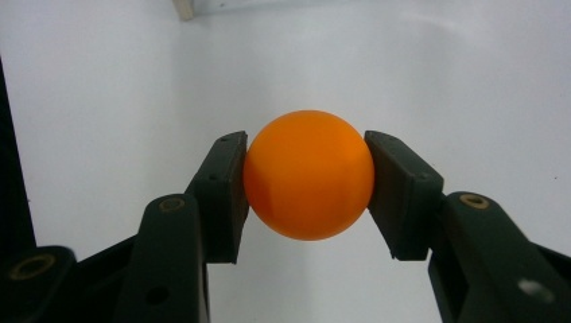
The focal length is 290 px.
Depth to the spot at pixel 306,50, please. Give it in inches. 9.2 in
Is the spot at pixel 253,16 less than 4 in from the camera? nope
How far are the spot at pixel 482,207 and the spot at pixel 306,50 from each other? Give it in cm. 19.4 cm
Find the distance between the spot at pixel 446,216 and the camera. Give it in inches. 2.8 in
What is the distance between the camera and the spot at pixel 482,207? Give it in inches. 2.7 in
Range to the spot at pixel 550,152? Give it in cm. 22.7 cm
